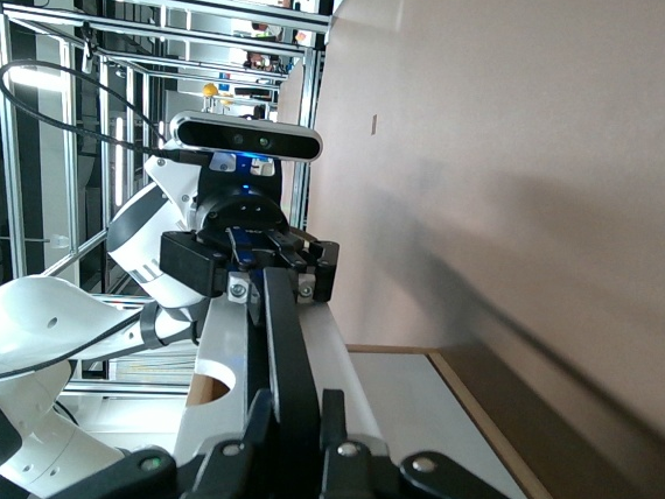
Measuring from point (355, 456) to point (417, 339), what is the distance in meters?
0.342

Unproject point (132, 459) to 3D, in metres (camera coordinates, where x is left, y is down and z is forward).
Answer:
(0.049, 0.052, 0.110)

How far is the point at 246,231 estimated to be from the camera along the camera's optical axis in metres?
0.294

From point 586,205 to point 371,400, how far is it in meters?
0.176

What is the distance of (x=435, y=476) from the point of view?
105 mm

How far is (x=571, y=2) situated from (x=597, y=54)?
4.7 cm

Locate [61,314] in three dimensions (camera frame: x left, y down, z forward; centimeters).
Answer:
(30.4, 7.3, 50.2)

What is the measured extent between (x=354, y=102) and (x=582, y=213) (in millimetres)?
651

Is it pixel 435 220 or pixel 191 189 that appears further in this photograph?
pixel 435 220

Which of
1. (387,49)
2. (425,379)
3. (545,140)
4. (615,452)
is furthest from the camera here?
(387,49)

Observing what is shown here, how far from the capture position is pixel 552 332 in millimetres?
251

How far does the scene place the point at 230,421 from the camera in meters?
0.172

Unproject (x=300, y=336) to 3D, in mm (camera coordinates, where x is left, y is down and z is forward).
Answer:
(12, 33, 174)

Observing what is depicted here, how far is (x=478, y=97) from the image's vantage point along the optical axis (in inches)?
14.25

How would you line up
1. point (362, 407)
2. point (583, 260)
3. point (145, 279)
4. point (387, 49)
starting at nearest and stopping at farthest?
point (362, 407) → point (583, 260) → point (145, 279) → point (387, 49)

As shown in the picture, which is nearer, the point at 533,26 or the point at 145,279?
the point at 533,26

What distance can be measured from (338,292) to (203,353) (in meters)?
0.623

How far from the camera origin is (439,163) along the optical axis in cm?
42.7

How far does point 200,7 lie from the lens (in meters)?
1.091

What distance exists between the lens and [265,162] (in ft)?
1.064

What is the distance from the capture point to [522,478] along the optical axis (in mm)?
244

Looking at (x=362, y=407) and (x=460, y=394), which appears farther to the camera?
(x=460, y=394)

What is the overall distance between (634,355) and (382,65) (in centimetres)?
55.9
